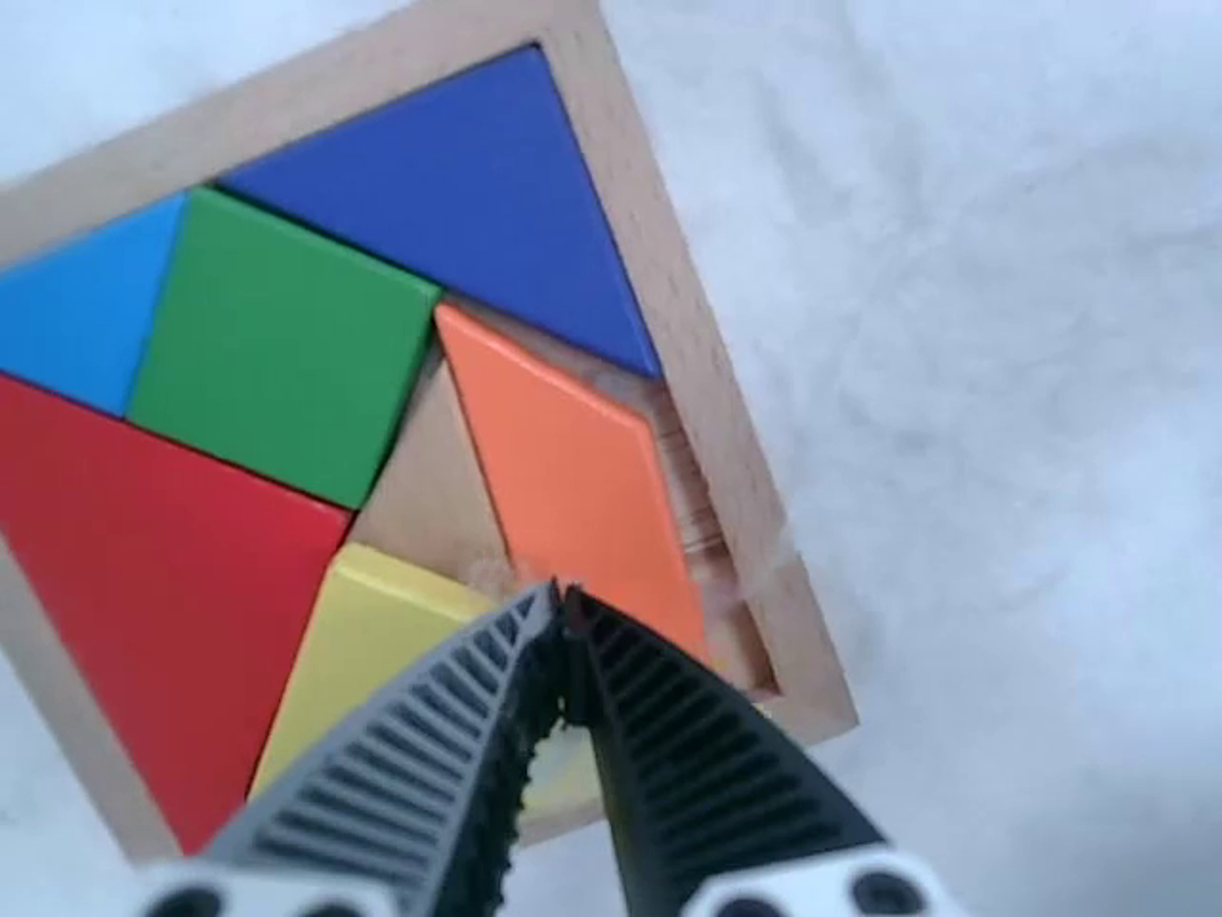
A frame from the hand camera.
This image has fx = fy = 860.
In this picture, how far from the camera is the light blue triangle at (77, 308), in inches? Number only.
4.8
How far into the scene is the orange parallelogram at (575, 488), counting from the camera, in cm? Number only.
13.0
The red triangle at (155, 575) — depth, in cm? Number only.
13.3
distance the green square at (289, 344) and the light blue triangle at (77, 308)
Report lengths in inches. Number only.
1.2
